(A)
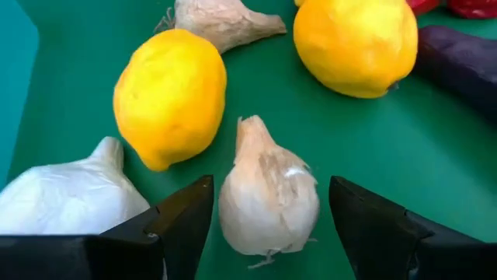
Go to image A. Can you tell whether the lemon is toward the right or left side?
Left.
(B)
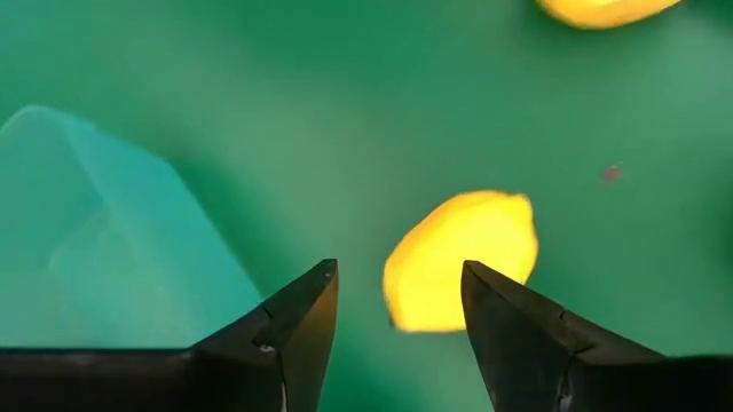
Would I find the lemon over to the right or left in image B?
Right.
